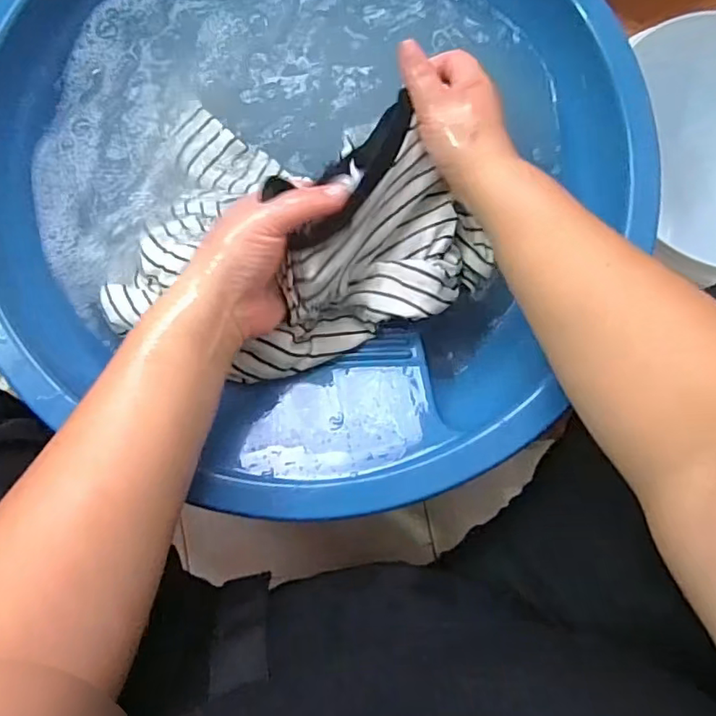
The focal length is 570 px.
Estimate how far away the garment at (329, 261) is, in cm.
39.9
